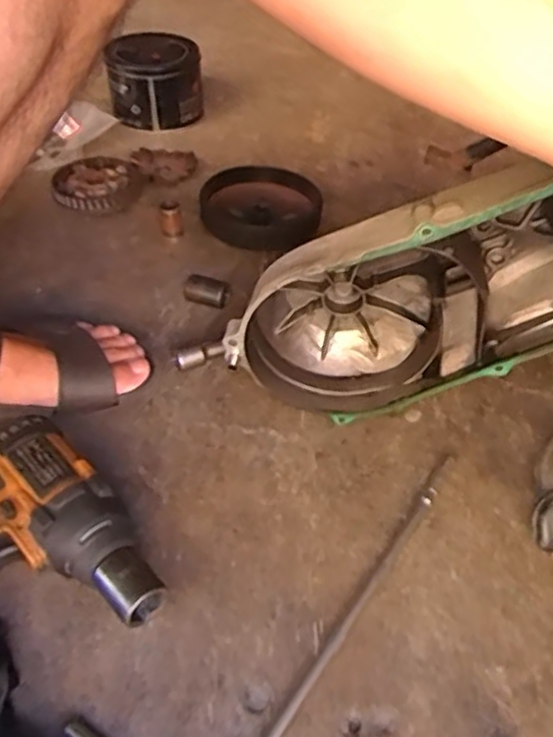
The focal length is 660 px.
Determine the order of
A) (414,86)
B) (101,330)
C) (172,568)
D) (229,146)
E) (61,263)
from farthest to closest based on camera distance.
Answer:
(229,146) → (61,263) → (101,330) → (172,568) → (414,86)

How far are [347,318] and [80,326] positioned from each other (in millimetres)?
233

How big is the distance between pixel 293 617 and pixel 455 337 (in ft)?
0.767

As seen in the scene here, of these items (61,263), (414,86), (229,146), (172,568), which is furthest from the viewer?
(229,146)

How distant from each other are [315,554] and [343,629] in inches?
2.35

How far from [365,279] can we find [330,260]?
0.094 meters

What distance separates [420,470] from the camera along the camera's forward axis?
525 mm

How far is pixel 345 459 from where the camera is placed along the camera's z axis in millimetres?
535

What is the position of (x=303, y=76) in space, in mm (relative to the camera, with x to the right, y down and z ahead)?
(47, -496, 1092)

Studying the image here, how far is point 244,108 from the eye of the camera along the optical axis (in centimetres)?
99.1

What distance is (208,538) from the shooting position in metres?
0.488

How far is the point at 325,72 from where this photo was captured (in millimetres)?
1094

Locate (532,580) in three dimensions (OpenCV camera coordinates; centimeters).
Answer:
(18.3, 15.0, 46.3)

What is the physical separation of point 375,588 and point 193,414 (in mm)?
209

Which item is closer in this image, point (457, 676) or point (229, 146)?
point (457, 676)

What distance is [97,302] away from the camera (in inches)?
26.14

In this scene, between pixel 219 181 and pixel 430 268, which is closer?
pixel 430 268

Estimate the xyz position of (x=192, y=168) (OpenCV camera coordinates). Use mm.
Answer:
(-108, -260, 851)

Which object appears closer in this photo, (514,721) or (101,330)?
(514,721)

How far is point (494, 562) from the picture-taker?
0.473 meters

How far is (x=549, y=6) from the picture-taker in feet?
0.768

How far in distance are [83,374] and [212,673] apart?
0.826ft

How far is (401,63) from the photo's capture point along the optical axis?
0.257 m
